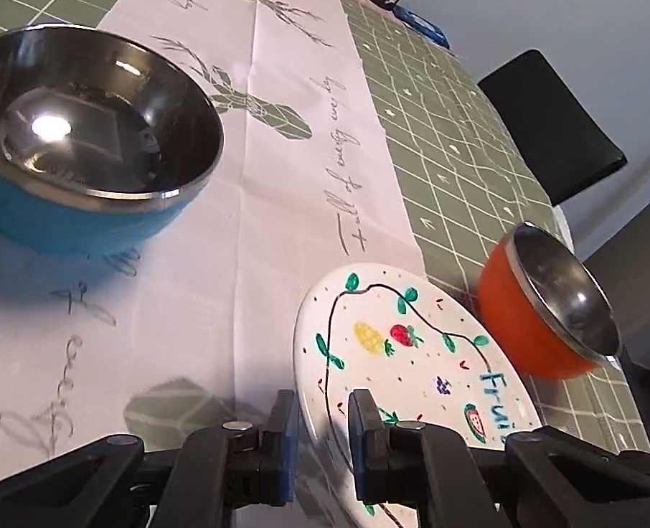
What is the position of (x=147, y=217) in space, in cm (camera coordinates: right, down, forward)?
(-6.9, -1.8, 20.1)

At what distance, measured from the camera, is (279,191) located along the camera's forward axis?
0.367 meters

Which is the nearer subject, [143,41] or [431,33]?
[143,41]

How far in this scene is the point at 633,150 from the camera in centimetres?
134.3

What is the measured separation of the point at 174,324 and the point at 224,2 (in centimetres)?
44.6

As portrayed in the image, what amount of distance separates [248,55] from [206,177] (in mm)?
314

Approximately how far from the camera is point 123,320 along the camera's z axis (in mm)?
235

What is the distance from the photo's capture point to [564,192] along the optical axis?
0.709 metres

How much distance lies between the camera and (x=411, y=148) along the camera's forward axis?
0.554 m

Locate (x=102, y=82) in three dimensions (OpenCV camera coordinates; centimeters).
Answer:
(-11.5, -9.4, 24.9)

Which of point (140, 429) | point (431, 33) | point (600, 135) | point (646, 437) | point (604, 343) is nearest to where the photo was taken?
point (140, 429)

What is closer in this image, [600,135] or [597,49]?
[600,135]

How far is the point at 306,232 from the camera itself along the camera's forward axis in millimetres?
354

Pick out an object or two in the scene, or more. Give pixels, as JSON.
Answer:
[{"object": "white runner", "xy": [212, 199]}]

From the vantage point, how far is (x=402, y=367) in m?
0.208

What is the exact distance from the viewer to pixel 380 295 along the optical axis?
8.67 inches

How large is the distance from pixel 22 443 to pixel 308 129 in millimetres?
351

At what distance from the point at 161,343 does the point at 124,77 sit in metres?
0.138
